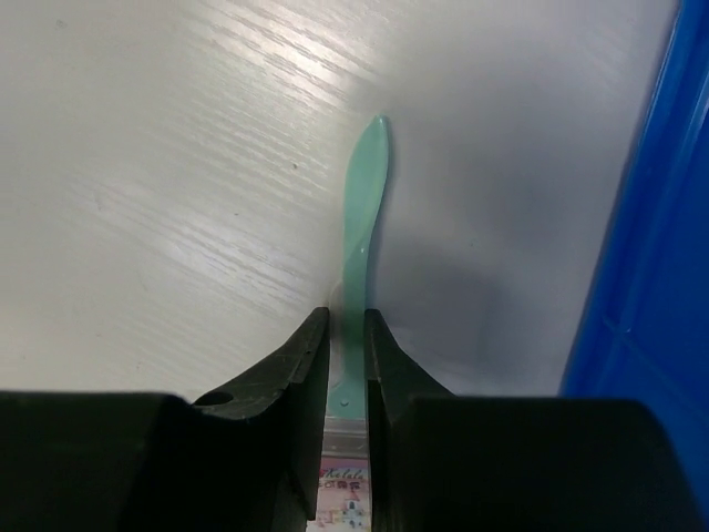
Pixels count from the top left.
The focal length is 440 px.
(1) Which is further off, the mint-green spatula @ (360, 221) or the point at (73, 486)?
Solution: mint-green spatula @ (360, 221)
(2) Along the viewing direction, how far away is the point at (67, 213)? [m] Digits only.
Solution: 0.144
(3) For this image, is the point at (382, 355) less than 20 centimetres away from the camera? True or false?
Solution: True.
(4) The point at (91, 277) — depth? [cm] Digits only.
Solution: 15.2
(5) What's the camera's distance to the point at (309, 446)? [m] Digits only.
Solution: 0.093
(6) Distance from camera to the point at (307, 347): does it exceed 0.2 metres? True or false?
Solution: False.
